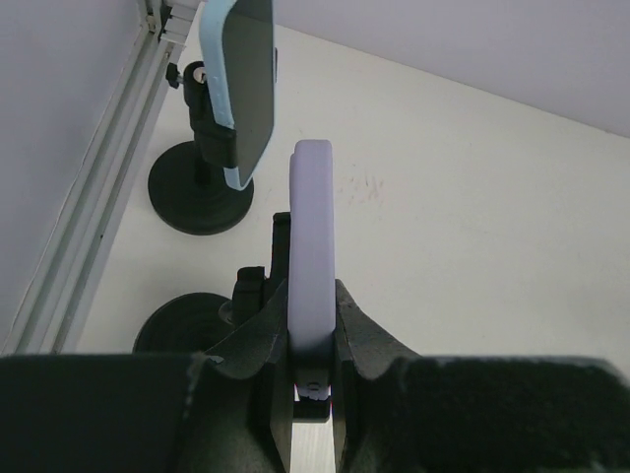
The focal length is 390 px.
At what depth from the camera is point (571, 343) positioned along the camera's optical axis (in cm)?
48.5

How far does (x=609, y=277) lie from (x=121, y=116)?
69.1 cm

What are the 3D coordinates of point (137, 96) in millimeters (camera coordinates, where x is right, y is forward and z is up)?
(-230, 488, 187)

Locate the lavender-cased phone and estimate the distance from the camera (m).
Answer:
(314, 226), 0.113 m

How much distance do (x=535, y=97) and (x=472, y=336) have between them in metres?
0.419

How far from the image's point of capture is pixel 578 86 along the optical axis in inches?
23.27

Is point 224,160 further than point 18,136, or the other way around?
point 18,136

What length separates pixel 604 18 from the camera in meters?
0.493

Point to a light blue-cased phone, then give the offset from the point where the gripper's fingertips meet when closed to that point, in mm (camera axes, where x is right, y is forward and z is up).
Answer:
[241,79], offset (-44, 80, 115)

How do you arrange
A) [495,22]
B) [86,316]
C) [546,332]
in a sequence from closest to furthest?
[86,316]
[546,332]
[495,22]

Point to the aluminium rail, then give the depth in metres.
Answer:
[89, 226], 0.407 metres

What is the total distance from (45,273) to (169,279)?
0.124m

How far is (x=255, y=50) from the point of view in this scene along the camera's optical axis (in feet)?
0.774

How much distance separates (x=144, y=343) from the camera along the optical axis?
31.1 centimetres

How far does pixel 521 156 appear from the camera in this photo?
0.584 meters

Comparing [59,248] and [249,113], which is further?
[59,248]

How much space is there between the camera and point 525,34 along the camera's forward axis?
1.721 feet

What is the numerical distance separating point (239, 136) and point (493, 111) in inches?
19.62

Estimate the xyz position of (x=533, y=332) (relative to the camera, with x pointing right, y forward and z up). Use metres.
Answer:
(0.268, 0.476, -0.112)

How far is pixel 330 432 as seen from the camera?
1.229 ft
